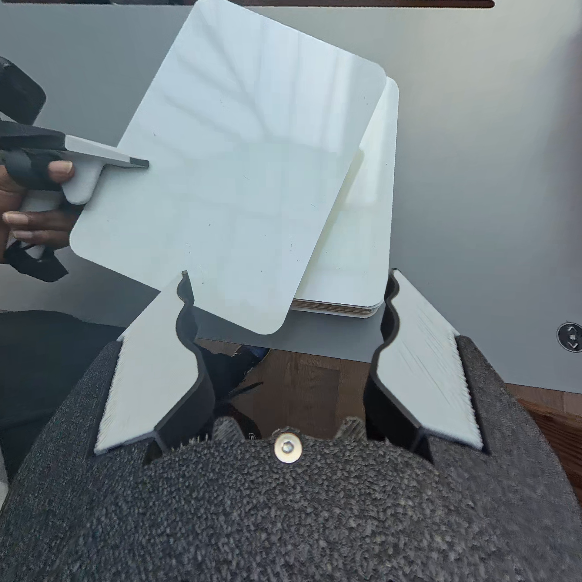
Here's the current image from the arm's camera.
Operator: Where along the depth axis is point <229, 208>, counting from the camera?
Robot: Roughly 0.245 m
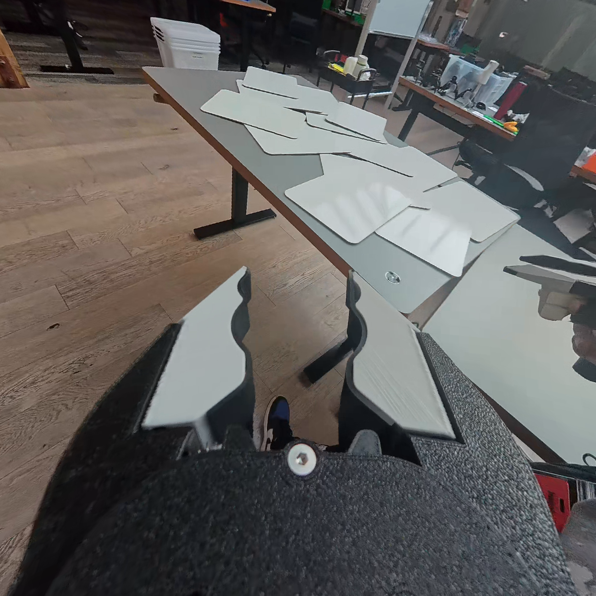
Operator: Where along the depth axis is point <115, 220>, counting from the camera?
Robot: Roughly 1.422 m
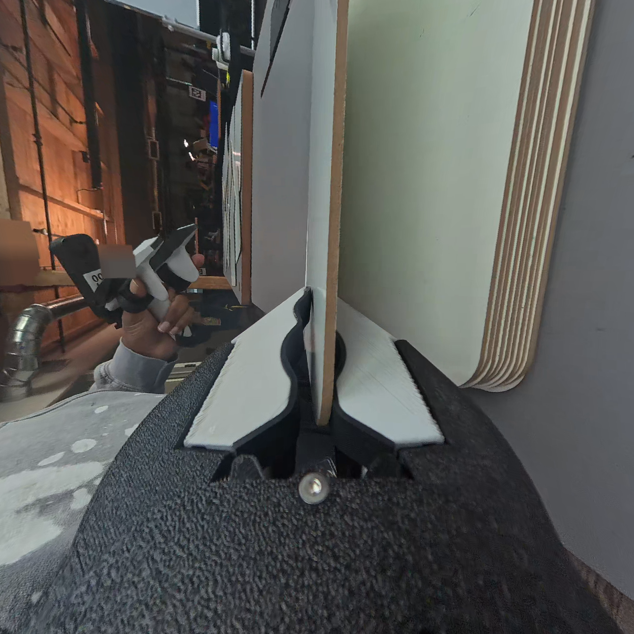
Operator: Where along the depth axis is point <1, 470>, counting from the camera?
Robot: Roughly 0.208 m
